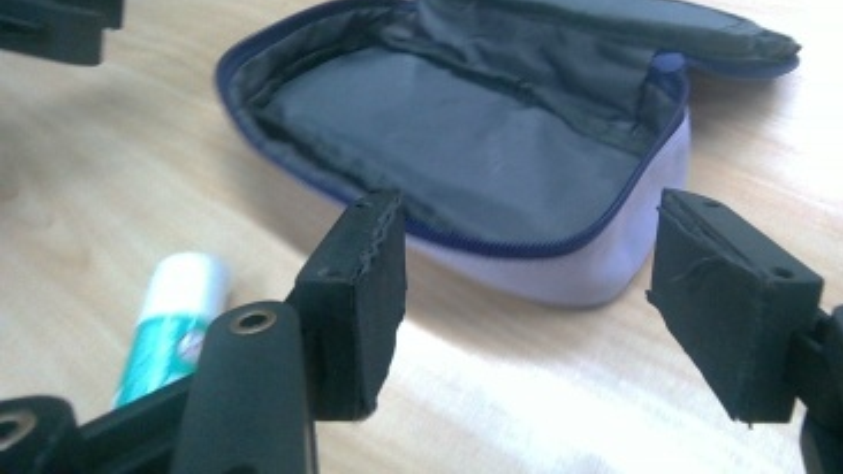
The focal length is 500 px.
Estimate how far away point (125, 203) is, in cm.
24.0
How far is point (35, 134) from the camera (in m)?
0.29
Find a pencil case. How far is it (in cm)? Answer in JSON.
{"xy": [482, 93], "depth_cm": 26.2}
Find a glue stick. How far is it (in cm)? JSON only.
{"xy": [187, 284], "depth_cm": 17.6}
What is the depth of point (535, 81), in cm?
25.8
